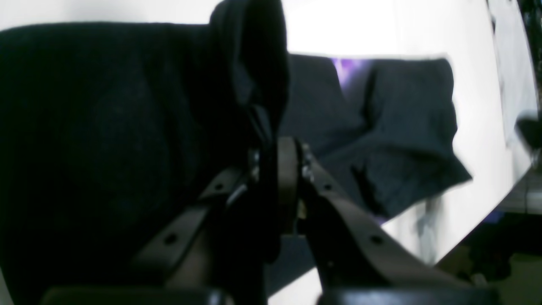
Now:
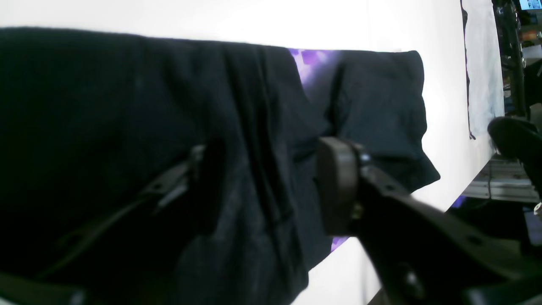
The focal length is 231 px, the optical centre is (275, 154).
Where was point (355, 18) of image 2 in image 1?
[385, 29]
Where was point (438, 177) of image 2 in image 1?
[468, 177]
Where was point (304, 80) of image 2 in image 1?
[342, 82]
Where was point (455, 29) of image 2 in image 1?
[484, 36]
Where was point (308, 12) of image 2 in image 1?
[345, 26]
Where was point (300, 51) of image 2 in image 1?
[339, 59]
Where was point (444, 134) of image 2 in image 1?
[477, 138]
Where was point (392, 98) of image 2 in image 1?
[422, 99]
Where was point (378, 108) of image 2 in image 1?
[409, 108]
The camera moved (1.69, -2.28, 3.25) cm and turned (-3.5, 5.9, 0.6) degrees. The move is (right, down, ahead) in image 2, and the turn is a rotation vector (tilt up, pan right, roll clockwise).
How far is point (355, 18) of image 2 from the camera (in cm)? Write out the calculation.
Same point in image 1: (385, 29)
Lens distortion: small
Without the rotation = (385, 29) rotated by (3.5, -5.9, -0.6) degrees = (359, 15)
Disparity in x = 359 − 355 = 4 px, too small to triangulate
Estimated depth ≈ 24.2 cm
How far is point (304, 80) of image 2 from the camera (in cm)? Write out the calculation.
Same point in image 1: (342, 82)
Lens distortion: small
Without the rotation = (342, 82) rotated by (3.5, -5.9, -0.6) degrees = (317, 68)
Disparity in x = 317 − 304 = 13 px
Pixels from centre = 317 − 275 = 42 px
Depth = (focal length × move right − pixels from centre × move ahead) ÷ disparity = (231 × 1.69 − 42 × 3.25) ÷ 13 = (390.39 − 136.5) ÷ 13 = 253.89 ÷ 13 = 19.5 cm
